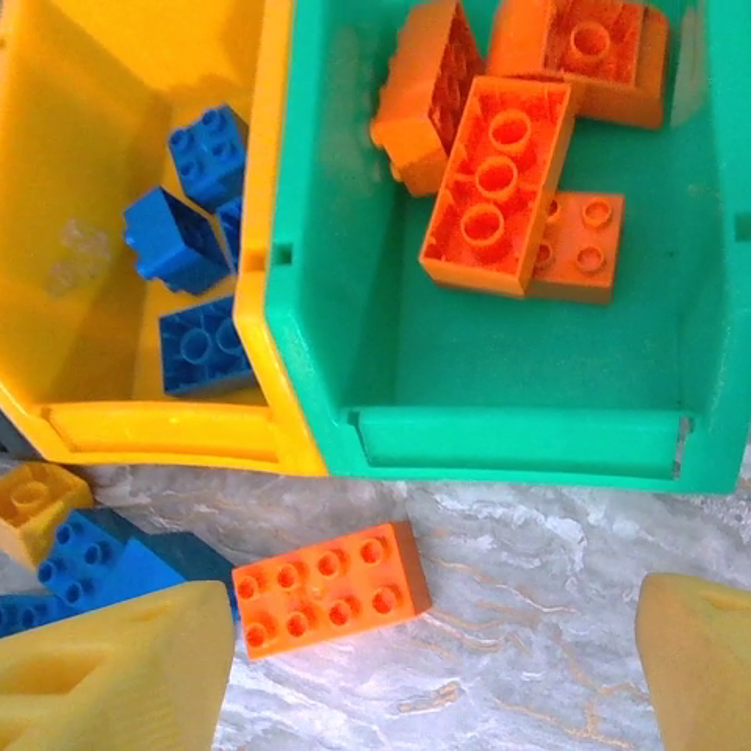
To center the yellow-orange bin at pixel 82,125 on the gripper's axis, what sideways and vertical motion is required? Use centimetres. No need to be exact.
left 14 centimetres; up 6 centimetres

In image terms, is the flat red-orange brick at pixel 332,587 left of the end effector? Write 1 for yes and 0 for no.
1

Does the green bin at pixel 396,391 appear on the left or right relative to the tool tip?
left

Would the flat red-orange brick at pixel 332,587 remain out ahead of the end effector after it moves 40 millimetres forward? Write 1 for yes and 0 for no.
1

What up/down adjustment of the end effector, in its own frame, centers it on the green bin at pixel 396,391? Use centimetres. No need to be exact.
down 3 centimetres

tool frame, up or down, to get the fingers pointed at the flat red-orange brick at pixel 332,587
down

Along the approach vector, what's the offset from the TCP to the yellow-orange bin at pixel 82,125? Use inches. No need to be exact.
7 inches

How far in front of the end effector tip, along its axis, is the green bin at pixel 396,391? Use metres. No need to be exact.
0.13 metres

